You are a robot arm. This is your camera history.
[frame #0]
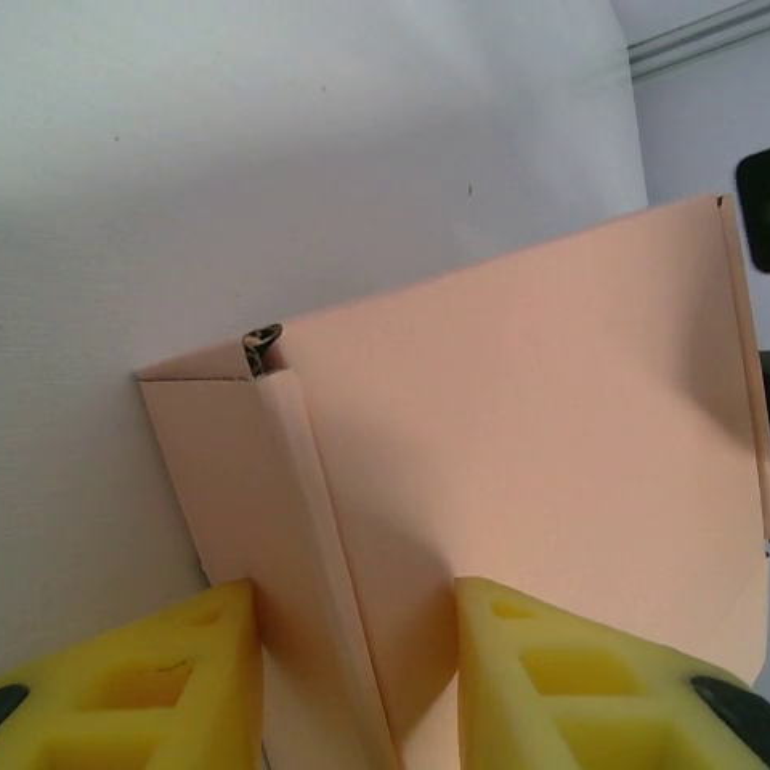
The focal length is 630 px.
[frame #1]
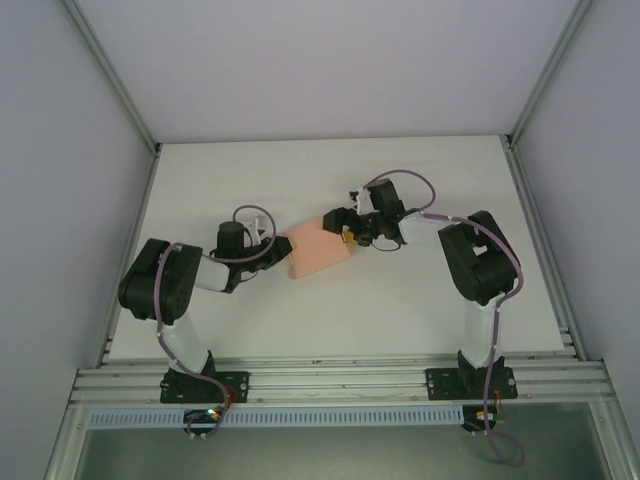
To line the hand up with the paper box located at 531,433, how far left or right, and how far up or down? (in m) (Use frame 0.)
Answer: 0.033 m right; 0.015 m up.
